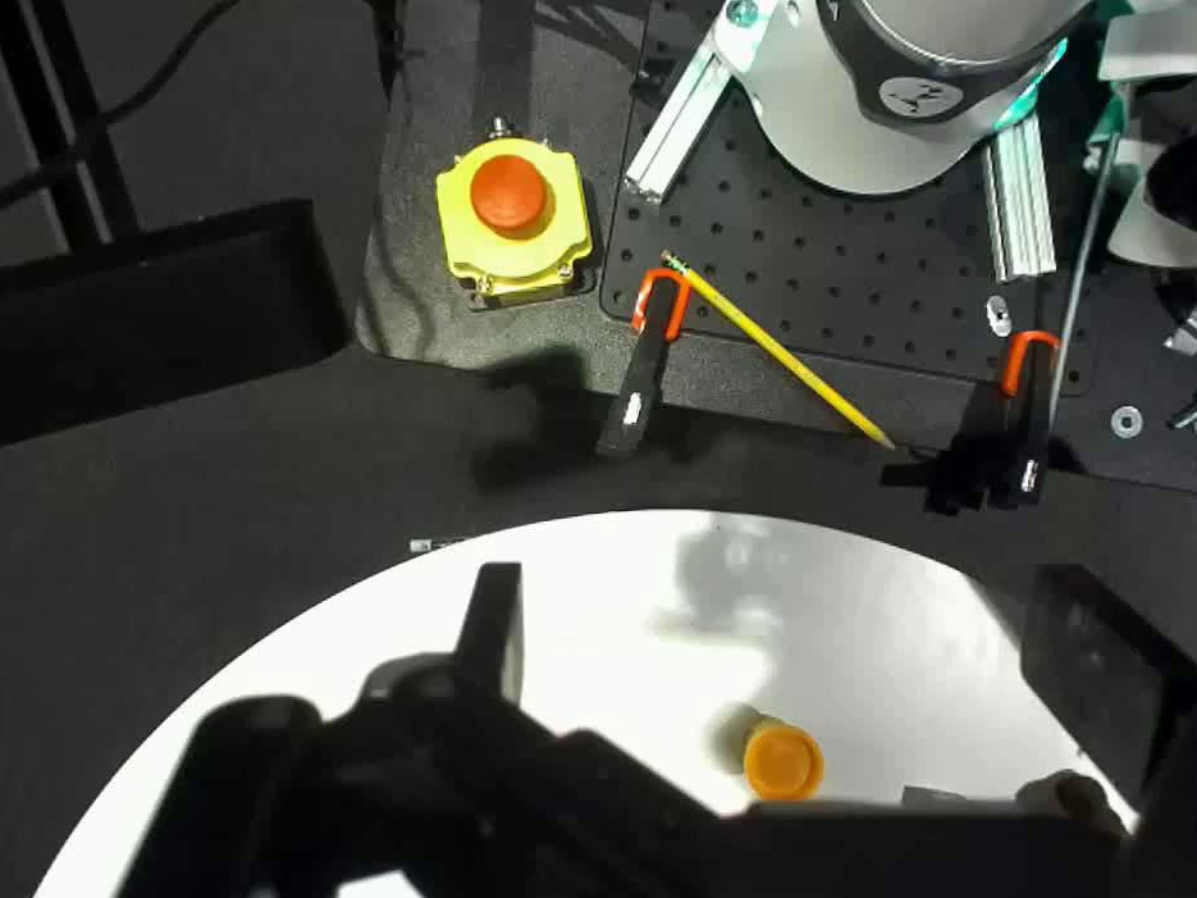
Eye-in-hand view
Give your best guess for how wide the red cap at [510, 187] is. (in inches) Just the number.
1.6
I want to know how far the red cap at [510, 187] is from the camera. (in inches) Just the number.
21.0
